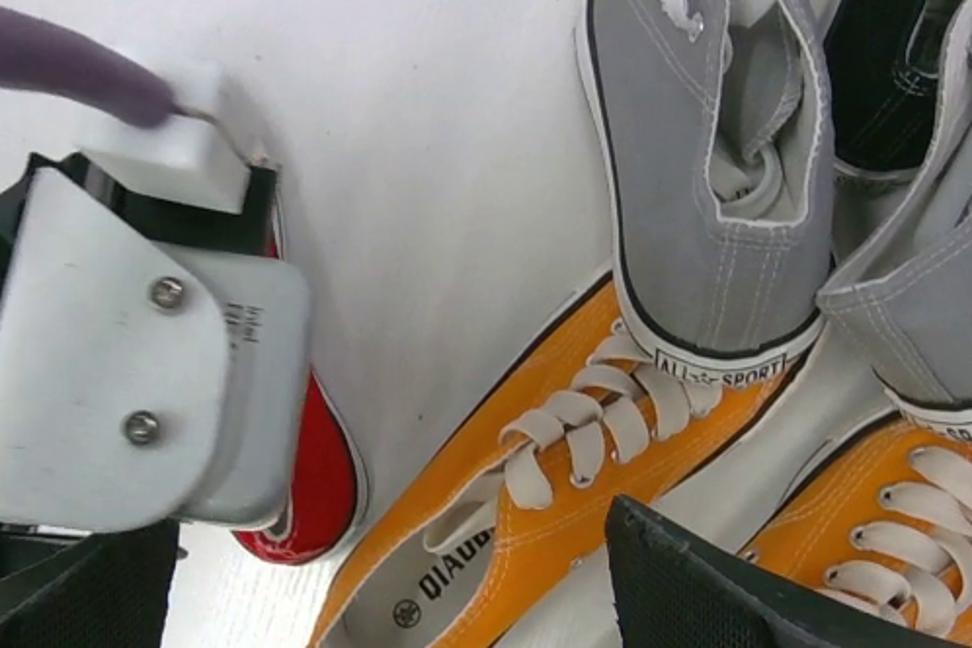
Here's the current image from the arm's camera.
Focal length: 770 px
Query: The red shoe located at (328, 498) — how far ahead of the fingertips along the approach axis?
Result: approximately 9.2 cm
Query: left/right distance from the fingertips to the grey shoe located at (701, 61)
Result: right: 10.2 cm
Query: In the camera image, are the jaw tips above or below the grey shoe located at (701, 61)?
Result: below
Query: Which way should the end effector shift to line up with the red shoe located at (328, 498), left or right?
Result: left
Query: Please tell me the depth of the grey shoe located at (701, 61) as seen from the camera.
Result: approximately 24.5 cm
